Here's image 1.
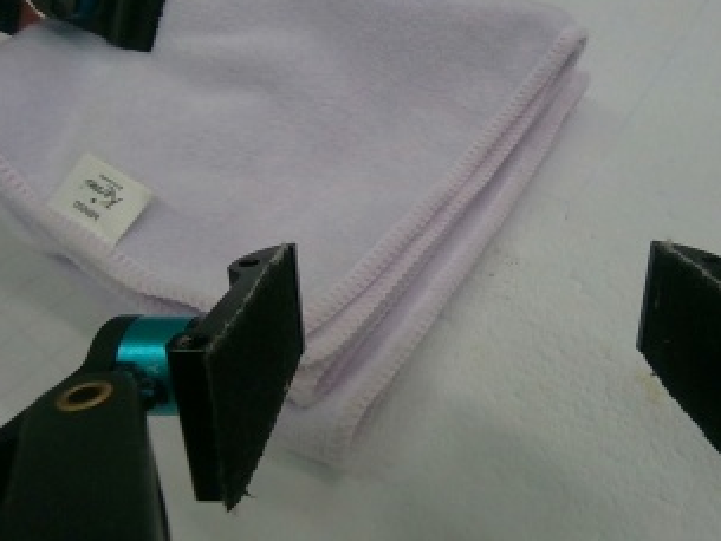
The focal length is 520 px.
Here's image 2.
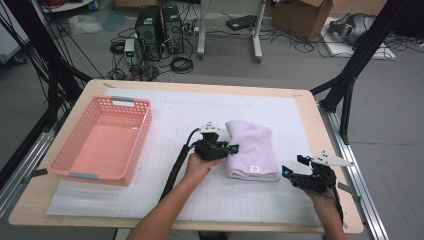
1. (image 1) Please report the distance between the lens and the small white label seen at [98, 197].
18.0 cm
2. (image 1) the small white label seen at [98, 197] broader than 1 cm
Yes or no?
Yes
